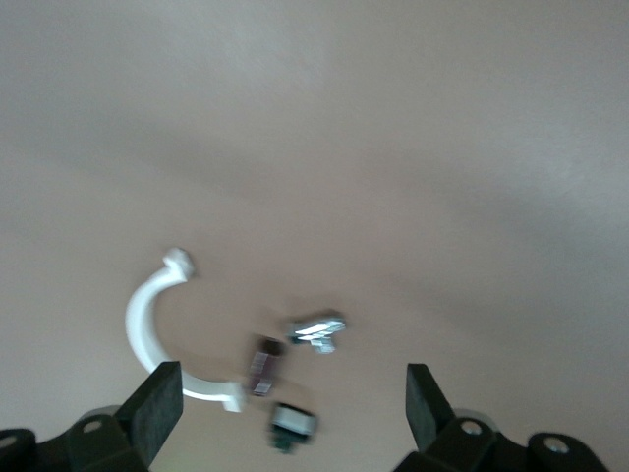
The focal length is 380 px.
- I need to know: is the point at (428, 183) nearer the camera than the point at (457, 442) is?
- no
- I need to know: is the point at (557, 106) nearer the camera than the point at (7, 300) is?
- yes
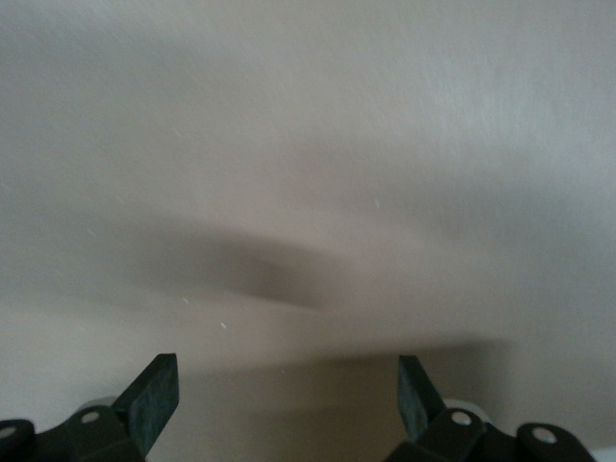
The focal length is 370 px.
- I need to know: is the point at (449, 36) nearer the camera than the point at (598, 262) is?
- yes
